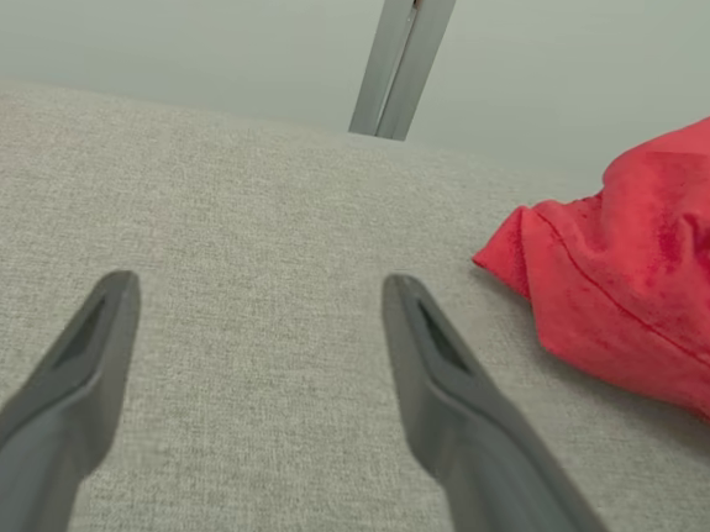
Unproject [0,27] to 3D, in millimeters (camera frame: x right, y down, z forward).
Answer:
(-400, -274, 618)

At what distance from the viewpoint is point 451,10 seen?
69.7 cm

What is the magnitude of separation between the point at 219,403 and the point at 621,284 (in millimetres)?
156

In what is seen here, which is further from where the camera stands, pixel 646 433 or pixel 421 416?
pixel 646 433

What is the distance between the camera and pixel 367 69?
2.365 ft

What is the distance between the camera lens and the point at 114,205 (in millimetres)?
280

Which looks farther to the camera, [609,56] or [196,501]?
[609,56]

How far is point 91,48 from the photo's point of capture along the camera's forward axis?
25.55 inches

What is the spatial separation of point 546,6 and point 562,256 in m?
0.54

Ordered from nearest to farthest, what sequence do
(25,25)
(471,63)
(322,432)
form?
(322,432), (25,25), (471,63)

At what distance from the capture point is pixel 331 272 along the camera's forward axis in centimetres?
28.4

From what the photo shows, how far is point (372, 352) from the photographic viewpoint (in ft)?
0.82

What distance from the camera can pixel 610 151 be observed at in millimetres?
833

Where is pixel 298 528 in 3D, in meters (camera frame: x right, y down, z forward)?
(-0.017, 0.080, 0.184)

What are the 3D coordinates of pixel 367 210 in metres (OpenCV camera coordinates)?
(0.006, -0.031, 0.341)

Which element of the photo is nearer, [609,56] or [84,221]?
[84,221]

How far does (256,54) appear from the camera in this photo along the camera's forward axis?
2.254 feet

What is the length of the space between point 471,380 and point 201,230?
222 mm

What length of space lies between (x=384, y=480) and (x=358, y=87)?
597 mm

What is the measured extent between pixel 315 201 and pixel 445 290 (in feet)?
0.29

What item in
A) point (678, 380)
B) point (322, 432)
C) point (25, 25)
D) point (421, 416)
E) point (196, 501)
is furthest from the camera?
point (25, 25)

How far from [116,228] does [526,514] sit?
242mm

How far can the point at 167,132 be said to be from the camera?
1.204ft
